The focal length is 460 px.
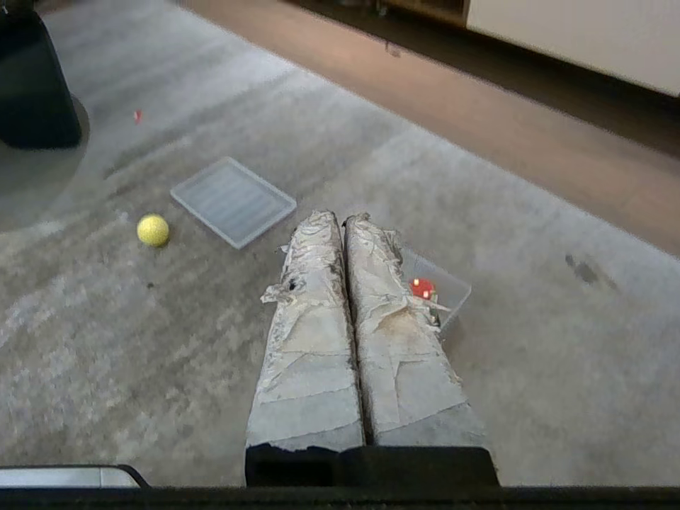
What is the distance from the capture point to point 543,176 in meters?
1.103

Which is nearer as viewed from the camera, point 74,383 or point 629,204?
point 74,383

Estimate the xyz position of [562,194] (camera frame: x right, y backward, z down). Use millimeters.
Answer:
(495, -1063, -135)

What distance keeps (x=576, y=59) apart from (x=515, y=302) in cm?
75.9

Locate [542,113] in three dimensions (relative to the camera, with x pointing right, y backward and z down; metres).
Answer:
(0.540, -1.270, -0.379)

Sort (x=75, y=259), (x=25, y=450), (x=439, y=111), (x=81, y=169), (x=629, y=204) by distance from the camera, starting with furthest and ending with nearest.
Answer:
(x=439, y=111), (x=81, y=169), (x=629, y=204), (x=75, y=259), (x=25, y=450)

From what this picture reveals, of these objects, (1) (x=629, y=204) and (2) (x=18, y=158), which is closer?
(1) (x=629, y=204)

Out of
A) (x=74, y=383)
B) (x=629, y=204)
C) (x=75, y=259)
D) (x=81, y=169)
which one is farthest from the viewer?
(x=81, y=169)

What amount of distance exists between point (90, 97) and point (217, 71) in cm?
41.1

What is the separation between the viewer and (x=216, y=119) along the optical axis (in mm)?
1278

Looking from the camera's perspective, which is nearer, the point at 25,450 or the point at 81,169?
the point at 25,450

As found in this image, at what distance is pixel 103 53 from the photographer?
1.576 metres

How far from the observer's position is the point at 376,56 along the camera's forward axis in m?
1.500

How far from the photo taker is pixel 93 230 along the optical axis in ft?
3.282

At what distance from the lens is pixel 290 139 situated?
1209mm

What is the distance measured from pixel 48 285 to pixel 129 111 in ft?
2.133

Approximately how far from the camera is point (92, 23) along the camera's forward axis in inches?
69.08

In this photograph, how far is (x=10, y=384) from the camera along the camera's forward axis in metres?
0.756

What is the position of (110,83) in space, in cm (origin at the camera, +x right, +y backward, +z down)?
(-75.7, -143.1, -56.2)

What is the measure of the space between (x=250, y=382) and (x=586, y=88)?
123.4cm

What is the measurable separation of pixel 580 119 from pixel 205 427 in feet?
3.882

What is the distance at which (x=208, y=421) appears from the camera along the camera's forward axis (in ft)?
2.364

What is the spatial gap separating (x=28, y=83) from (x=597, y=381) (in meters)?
1.360
